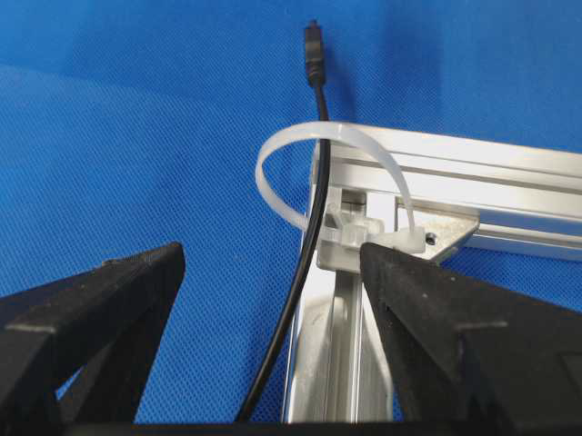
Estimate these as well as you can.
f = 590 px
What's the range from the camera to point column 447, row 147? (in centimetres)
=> 19.7 centimetres.
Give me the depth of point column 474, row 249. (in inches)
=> 8.3 inches.
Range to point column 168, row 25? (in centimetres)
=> 25.8 centimetres.
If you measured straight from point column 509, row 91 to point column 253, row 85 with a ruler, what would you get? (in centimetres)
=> 10.7 centimetres.
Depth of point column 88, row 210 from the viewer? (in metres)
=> 0.212 metres.
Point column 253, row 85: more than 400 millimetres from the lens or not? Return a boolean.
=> False
